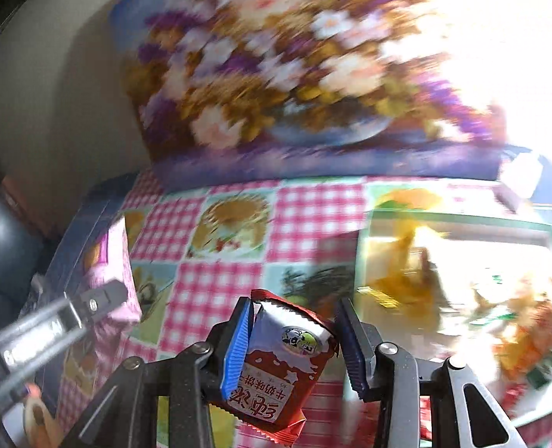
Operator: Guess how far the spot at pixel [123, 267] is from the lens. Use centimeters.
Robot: I'd estimate 13.9 cm.
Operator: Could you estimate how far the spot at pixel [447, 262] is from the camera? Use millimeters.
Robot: Somewhere near 163 mm.
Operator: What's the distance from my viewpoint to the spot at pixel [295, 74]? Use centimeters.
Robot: Looks like 25.6 cm.
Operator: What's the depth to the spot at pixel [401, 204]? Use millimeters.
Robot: Depth: 273 mm.
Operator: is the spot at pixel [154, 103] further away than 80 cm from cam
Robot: No
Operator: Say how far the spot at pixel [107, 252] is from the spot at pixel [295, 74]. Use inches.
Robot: Close to 10.9 in.
